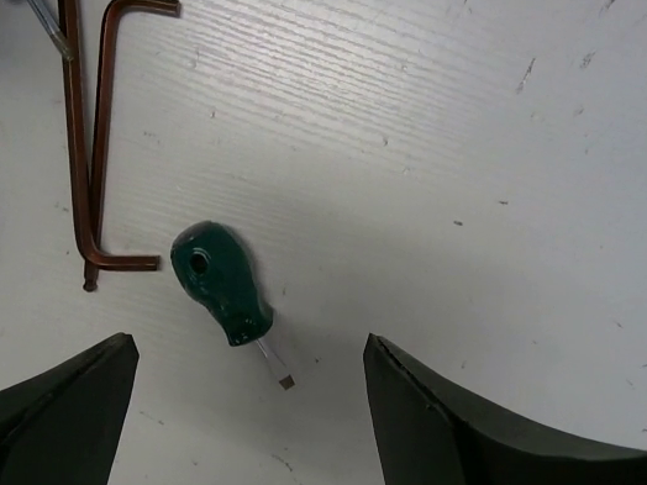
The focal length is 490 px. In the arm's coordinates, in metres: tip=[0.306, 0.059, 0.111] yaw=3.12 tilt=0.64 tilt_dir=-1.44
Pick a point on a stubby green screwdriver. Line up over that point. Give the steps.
Stubby green screwdriver: pixel (217, 278)
Spot straight below the gripper: (279, 276)
Offset right in the picture ≈ -0.025 m
Offset up in the picture ≈ 0.004 m
Picture right, in the arm's axes = (cos(yaw), sin(yaw)) = (cos(3.12), sin(3.12)) = (-1.000, 0.022)
Picture up, in the arm's axes = (-sin(yaw), cos(yaw)) = (-0.022, -1.000)
Move = offset right × picture right + offset up × picture up = -0.025 × (-1.000, 0.022) + 0.004 × (-0.022, -1.000) = (0.025, -0.005) m
Target = tip + move = (0.306, 0.059) + (0.025, -0.005) = (0.331, 0.054) m
Length of the move = √(0.025² + (-0.005)²) = 0.025 m
Lined up already (within 0.02 m)? 0.025 ≥ 0.02, so no
